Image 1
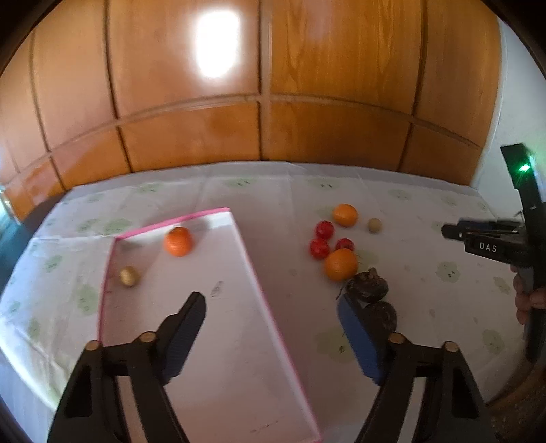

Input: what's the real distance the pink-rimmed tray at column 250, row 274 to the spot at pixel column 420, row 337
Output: 22.1cm.
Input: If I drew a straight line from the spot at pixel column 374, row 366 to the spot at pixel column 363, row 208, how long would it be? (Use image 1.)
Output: 33.5cm.
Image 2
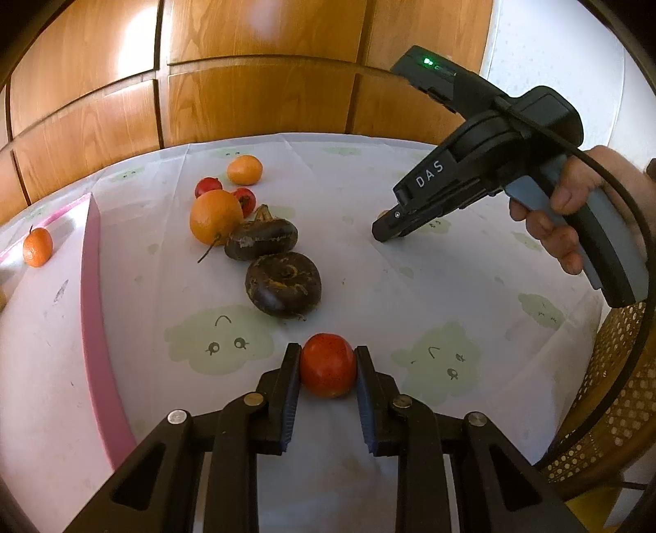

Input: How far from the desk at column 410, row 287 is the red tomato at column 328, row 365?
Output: 10.0cm.
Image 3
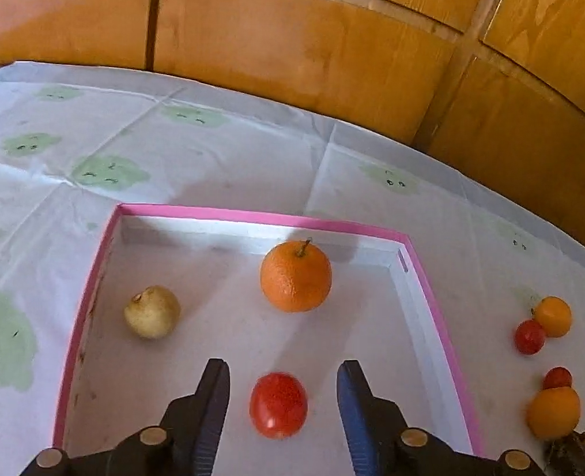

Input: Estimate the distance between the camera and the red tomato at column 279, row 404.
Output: 13.6cm.
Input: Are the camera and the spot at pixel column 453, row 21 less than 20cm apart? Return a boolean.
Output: False
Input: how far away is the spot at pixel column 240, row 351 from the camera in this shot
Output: 17.2cm.
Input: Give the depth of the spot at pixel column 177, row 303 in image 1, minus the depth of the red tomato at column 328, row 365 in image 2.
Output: 11.4cm.
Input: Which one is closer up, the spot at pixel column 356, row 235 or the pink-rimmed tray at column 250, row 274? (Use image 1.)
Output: The pink-rimmed tray at column 250, row 274.
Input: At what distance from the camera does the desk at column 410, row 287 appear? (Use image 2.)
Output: 17.4cm.
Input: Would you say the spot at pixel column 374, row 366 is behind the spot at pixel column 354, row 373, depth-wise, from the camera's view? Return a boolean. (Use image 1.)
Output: False
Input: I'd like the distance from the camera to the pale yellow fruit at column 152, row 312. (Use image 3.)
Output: 15.1cm.
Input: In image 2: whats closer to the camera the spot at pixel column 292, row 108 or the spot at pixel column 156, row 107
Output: The spot at pixel column 156, row 107.
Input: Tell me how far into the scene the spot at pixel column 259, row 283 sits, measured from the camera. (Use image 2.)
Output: 12.6cm.
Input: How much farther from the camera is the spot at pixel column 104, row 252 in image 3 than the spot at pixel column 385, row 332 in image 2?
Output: 2.2cm.
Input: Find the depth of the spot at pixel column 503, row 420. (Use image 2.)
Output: 10.7cm.
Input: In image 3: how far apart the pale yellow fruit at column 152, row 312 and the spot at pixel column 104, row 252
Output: 4.6cm.
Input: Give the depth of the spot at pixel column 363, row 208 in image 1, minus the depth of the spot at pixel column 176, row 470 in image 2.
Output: 31.2cm.
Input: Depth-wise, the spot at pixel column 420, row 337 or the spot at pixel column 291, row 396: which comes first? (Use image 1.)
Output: The spot at pixel column 291, row 396.
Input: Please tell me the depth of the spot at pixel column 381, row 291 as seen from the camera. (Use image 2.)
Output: 16.8cm.
